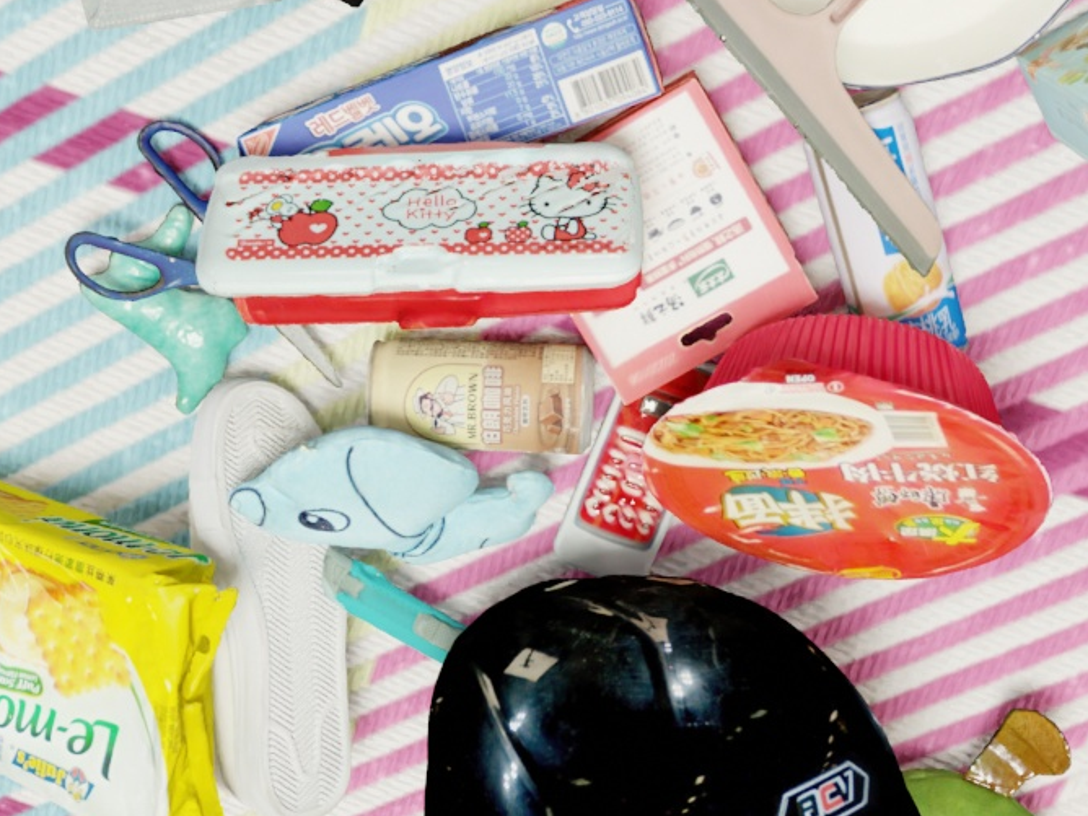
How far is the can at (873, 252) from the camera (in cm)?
73.9
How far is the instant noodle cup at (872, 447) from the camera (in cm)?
73.3
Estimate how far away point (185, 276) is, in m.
0.779
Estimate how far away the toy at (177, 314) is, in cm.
80.1
